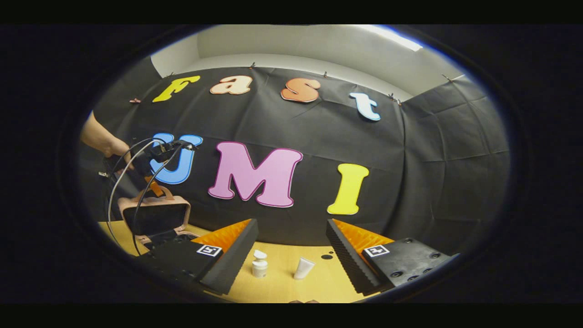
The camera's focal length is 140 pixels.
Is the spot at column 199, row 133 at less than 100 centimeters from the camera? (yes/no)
yes

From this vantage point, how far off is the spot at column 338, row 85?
Its depth is about 59.1 centimeters.

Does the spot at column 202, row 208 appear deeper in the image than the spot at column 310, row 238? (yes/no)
no

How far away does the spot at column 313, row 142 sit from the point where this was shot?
Around 57.3 centimeters.

